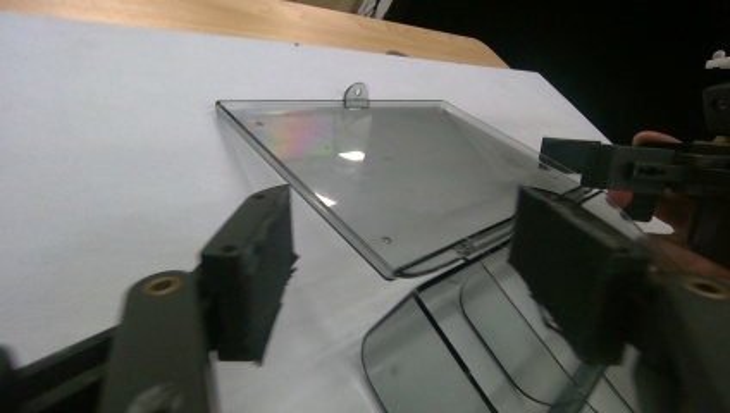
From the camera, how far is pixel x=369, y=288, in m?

0.156 m

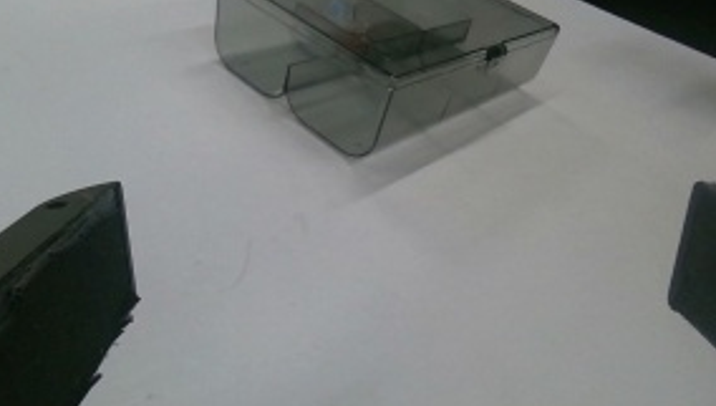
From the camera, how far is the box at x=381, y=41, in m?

0.262 m

